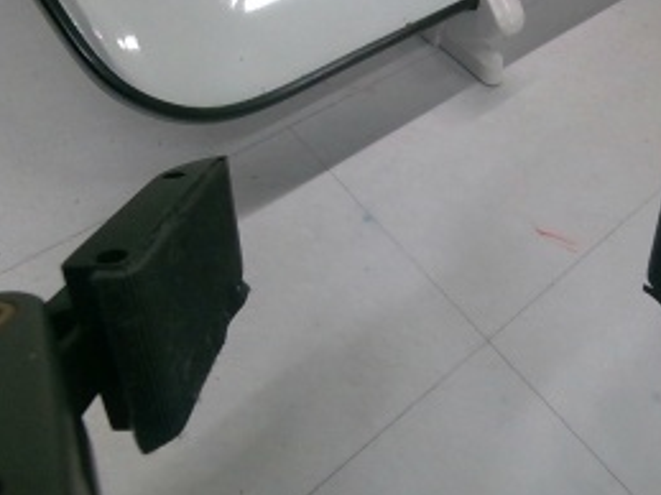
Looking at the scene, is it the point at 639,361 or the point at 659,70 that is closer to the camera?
the point at 639,361

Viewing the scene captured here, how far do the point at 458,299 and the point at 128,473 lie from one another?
9.0 centimetres

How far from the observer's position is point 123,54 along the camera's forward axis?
13.5 centimetres

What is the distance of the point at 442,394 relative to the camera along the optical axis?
0.455 feet

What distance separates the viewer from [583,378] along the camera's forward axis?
14.0 centimetres

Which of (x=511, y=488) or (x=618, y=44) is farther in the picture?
(x=618, y=44)

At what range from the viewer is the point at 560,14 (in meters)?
0.218

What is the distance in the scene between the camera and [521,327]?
0.148 m

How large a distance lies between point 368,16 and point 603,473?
5.40 inches

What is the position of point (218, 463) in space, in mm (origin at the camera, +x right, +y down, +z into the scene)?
(-25, 49, 132)

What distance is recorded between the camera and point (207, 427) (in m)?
0.136

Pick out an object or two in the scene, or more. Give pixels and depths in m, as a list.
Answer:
- whiteboard (256,16): 0.146 m

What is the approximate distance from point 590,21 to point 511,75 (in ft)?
0.174

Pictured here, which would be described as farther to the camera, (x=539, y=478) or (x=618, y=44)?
(x=618, y=44)

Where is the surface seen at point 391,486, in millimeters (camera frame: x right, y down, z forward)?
(14, 55, 128)

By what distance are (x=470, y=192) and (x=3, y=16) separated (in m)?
0.172

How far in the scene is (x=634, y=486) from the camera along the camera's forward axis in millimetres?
126

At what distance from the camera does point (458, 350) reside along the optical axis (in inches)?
5.69
